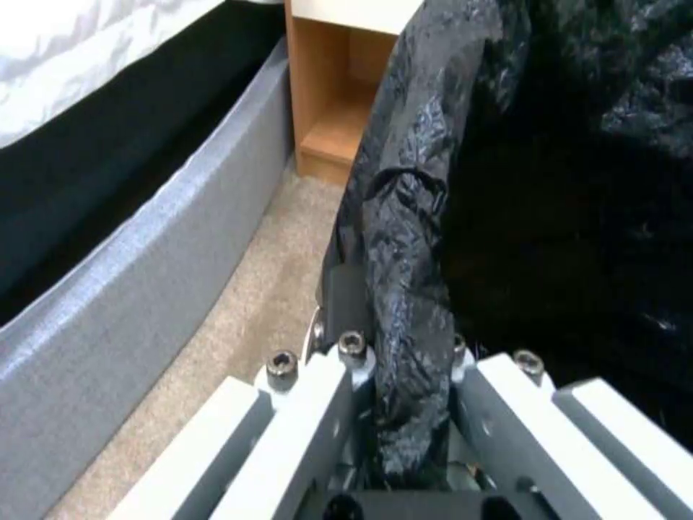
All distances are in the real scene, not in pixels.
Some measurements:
Point [112, 181] and point [45, 475] sit about 27.7 cm from each other.
Point [60, 443] and point [21, 75] sit about 31.4 cm from each other.
Point [255, 31] and point [123, 221] sit about 37.2 cm from each other.
The range from the camera to point [112, 181] is 44.7 cm.
For point [255, 31] versus point [60, 443], closer to the camera is point [60, 443].
